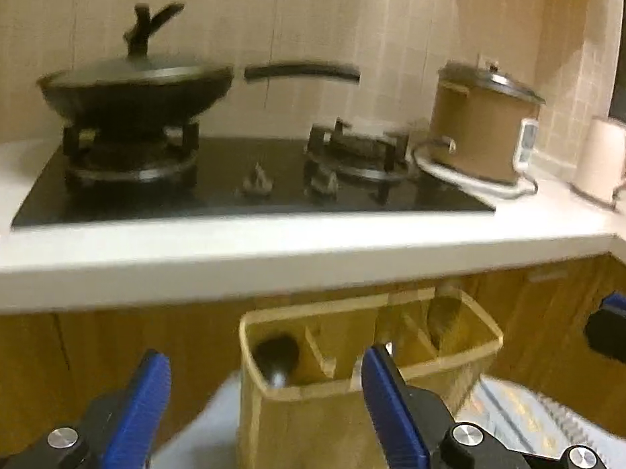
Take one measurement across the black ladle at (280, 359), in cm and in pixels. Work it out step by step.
Actual span ≈ 3.2 cm
Edges: (268, 337), (290, 378)
Span in pixels = √((290 - 268)² + (378 - 337)²) = 47 px
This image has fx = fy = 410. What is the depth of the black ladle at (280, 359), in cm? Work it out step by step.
Depth = focal length · actual span / span in pixels = 410 · 3.2 / 47 = 27.9 cm
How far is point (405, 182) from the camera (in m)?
0.683
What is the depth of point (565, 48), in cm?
96.9
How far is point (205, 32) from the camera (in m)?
0.808
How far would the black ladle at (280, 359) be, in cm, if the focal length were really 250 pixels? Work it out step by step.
Depth = focal length · actual span / span in pixels = 250 · 3.2 / 47 = 17.0 cm
